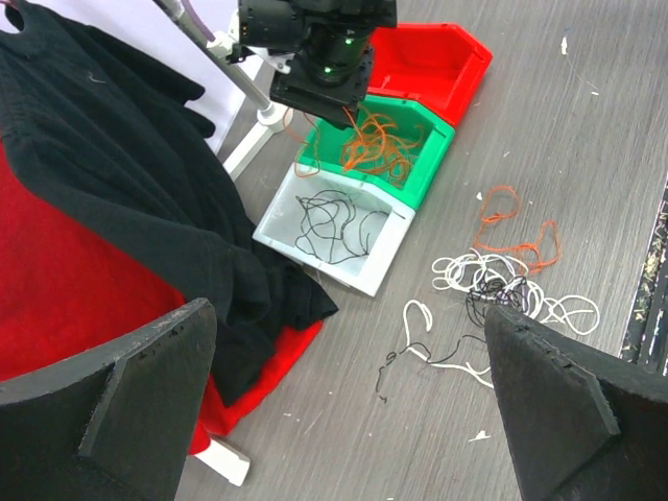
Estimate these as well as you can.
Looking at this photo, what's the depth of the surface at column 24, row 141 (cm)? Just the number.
29.8
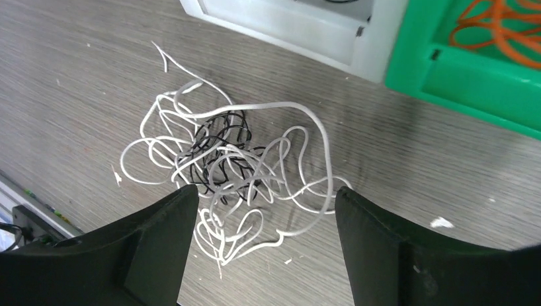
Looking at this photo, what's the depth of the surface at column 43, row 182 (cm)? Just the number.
36.0
